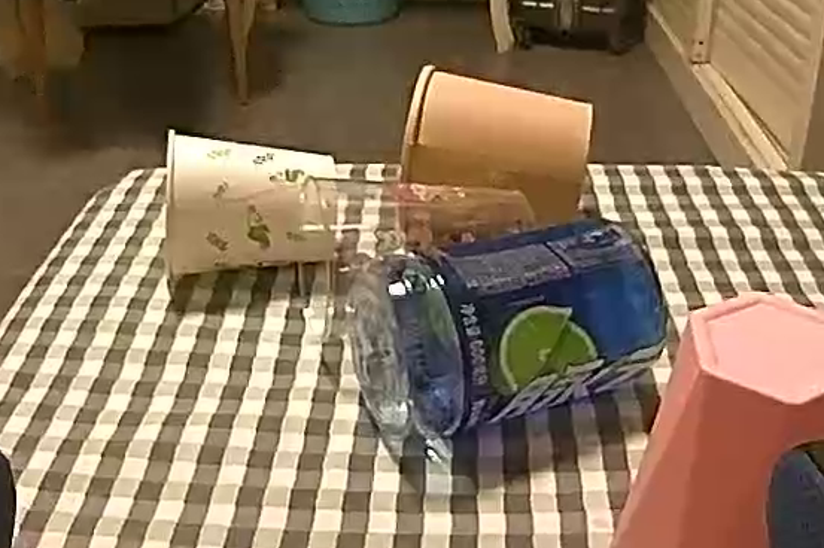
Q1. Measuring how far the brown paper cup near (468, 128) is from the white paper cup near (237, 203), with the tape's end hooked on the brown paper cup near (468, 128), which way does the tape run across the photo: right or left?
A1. left

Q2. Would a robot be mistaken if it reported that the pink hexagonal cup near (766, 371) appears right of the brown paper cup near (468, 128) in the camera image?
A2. no

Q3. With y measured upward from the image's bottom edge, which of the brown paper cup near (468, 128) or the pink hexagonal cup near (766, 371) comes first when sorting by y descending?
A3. the brown paper cup

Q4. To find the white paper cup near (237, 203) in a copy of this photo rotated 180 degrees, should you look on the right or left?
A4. right

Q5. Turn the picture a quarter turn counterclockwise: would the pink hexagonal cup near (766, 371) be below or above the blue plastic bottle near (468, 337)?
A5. above

